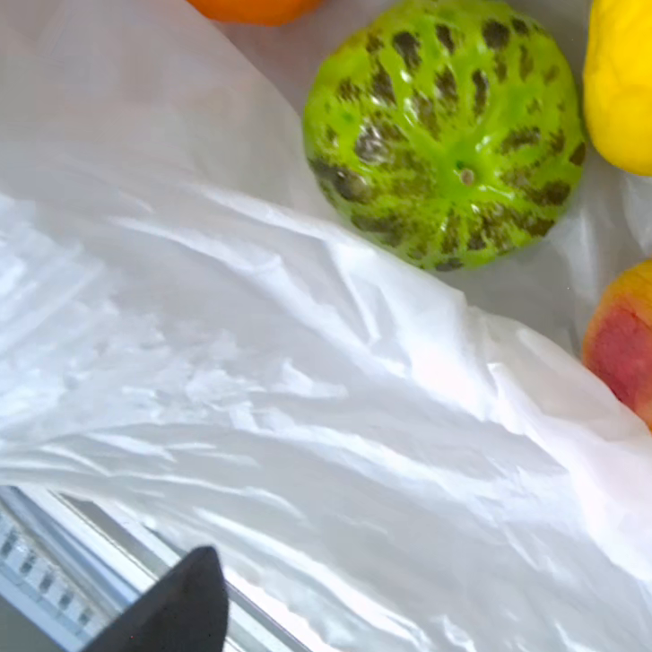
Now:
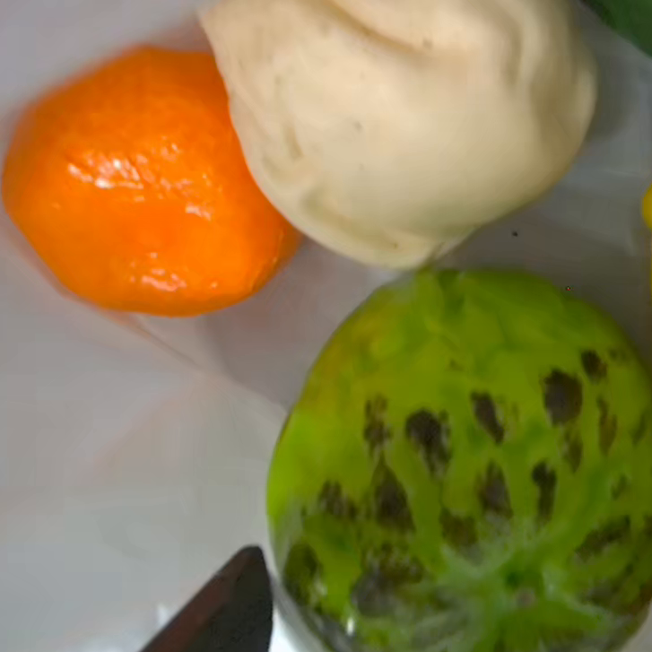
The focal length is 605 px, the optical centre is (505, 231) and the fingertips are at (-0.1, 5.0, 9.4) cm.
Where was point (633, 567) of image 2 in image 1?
[539, 164]
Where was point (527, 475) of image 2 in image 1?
[469, 77]
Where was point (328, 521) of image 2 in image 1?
[342, 104]
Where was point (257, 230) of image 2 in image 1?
out of view
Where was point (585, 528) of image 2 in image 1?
[507, 127]
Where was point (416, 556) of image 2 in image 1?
[396, 122]
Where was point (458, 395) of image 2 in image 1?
[427, 25]
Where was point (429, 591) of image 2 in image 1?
[404, 150]
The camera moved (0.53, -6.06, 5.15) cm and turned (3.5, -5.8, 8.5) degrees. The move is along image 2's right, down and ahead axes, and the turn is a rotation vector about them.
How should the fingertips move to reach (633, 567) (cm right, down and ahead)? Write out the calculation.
Same point in image 1: (539, 164)
Lens distortion: small
Without the rotation = (539, 164) rotated by (-3.5, 5.8, -8.5) degrees = (593, 192)
Disparity in y = 192 − 567 = -375 px
Pixels from centre = 192 − 231 = -39 px
Depth = (focal length × move down − pixels from centre × move ahead) ÷ disparity = (605 × (-6.06) − (-39) × 5.15) ÷ (-375) = (-3666.3 − (-200.85)) ÷ (-375) = -3465.45 ÷ (-375) = 9.2 cm
Right of the camera ≈ 2.0 cm
Down from the camera ≈ 4.8 cm
From the fingertips = (right, down, depth) − fingertips = (2.0, 4.8, 9.2) − (-0.1, 5.0, 9.4) = (2.1, -0.2, -0.2) cm
Between the fingers? maybe
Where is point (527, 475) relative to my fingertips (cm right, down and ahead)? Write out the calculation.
Same point in image 1: (469, 77)
Lens distortion: small
Without the rotation = (469, 77) rotated by (-3.5, 5.8, -8.5) degrees = (511, 118)
Disparity in y = 118 − 475 = -357 px
Pixels from centre = 118 − 231 = -113 px
Depth = (focal length × move down − pixels from centre × move ahead) ÷ disparity = (605 × (-6.06) − (-113) × 5.15) ÷ (-357) = (-3666.3 − (-581.95)) ÷ (-357) = -3084.35 ÷ (-357) = 8.6 cm
Right of the camera ≈ 0.3 cm
Down from the camera ≈ 3.3 cm
From the fingertips = (right, down, depth) − fingertips = (0.3, 3.3, 8.6) − (-0.1, 5.0, 9.4) = (0.4, -1.7, -0.8) cm
Between the fingers? no
